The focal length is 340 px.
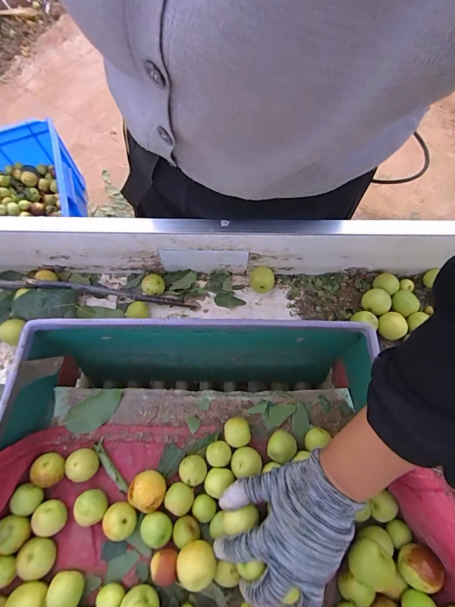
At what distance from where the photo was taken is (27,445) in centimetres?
36.6

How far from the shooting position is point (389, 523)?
0.351 metres

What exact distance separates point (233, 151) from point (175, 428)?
1.051ft

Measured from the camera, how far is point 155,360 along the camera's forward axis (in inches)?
19.39

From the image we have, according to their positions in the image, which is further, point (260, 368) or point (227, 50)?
point (260, 368)

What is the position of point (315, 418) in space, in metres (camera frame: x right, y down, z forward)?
(0.109, 0.142, 0.417)

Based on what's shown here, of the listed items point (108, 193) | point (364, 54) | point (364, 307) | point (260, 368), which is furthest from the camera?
point (108, 193)

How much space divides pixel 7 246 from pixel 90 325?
176 mm

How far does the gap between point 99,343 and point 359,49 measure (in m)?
0.402

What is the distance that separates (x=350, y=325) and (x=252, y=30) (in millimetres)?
303

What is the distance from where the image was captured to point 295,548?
0.284 metres

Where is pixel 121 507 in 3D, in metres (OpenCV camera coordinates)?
(-0.110, 0.211, 0.351)

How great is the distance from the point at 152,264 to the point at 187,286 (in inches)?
2.30

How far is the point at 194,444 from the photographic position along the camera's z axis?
40.0 centimetres

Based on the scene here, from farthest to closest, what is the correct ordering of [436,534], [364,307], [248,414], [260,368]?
[260,368] → [364,307] → [248,414] → [436,534]

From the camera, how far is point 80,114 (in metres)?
1.520

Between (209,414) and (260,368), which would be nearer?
(209,414)

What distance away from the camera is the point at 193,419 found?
1.368ft

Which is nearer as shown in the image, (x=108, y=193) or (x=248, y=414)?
(x=248, y=414)

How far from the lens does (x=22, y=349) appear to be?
0.364 meters

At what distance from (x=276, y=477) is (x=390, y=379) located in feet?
0.485

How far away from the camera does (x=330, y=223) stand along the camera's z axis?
407mm

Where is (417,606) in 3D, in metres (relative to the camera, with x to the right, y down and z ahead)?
(0.171, 0.272, 0.303)
